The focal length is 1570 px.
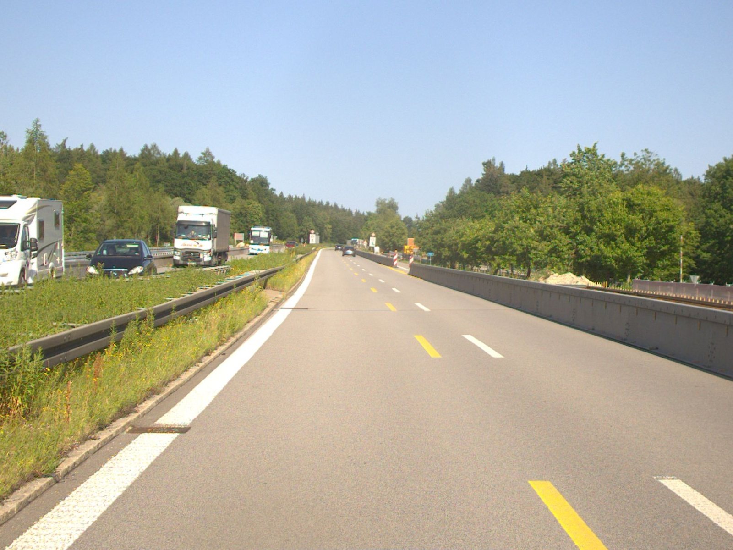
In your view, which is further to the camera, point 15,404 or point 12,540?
point 15,404

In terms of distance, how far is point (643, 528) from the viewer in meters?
8.62

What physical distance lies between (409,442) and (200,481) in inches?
103

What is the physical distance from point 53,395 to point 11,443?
2.11 m

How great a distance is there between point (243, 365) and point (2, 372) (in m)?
9.38

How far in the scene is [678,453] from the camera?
11.9 metres

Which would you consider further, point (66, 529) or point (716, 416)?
point (716, 416)

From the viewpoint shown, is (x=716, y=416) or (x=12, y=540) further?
(x=716, y=416)

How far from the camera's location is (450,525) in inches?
349

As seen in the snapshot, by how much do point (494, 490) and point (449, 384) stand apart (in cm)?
765

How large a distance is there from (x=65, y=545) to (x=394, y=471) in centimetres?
329

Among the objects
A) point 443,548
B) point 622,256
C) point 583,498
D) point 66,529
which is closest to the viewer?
point 443,548

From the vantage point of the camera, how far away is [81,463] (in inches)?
414

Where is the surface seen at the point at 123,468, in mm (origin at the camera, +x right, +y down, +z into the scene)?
(-1690, 1341, 10963)

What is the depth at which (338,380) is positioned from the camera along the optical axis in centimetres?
1852

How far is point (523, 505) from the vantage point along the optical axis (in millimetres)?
9478

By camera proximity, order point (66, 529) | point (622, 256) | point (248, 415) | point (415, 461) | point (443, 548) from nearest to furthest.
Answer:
point (443, 548) → point (66, 529) → point (415, 461) → point (248, 415) → point (622, 256)

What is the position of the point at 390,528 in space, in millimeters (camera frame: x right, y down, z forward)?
(133, 1393, 8681)

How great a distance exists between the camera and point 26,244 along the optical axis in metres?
43.5

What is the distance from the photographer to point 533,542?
27.0 feet

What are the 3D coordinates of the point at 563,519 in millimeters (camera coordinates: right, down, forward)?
(1137, 1400, 9040)

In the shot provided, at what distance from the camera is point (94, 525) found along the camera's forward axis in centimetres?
873

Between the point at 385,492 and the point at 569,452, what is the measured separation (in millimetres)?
2501
